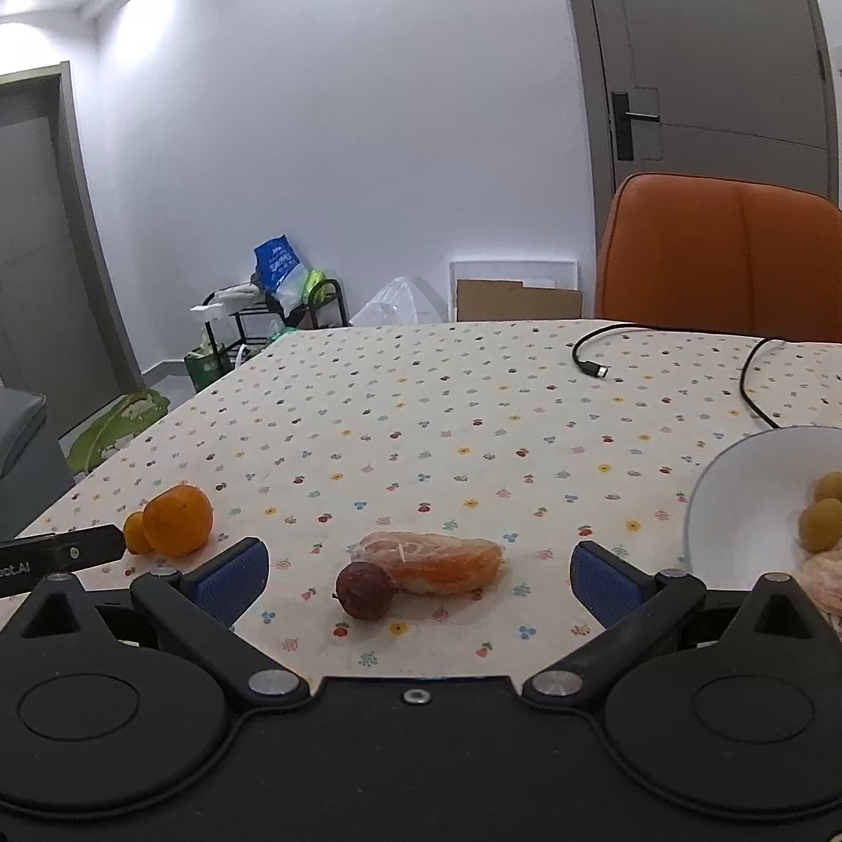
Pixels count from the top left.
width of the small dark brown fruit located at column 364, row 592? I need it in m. 0.026 m wide.
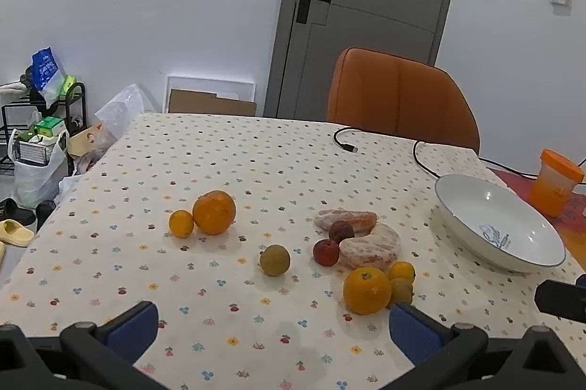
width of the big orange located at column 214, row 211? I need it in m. 0.041 m wide.
